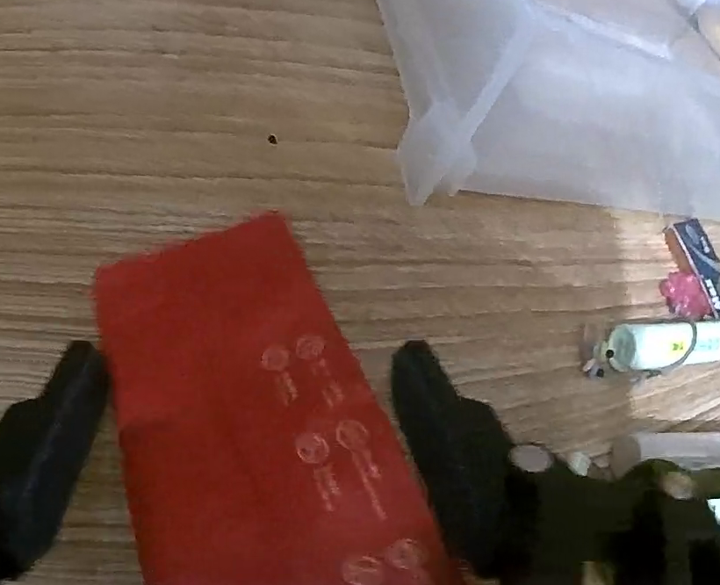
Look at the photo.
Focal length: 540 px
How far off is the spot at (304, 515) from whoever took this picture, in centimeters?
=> Approx. 9.6 cm.
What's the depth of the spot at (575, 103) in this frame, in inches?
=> Approx. 5.4 in.
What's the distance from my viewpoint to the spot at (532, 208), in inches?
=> Approx. 7.5 in.
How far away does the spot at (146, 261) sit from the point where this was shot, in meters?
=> Approx. 0.131 m.
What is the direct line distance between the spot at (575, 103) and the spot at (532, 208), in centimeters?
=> Approx. 5.7 cm.
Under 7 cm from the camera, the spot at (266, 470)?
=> No.
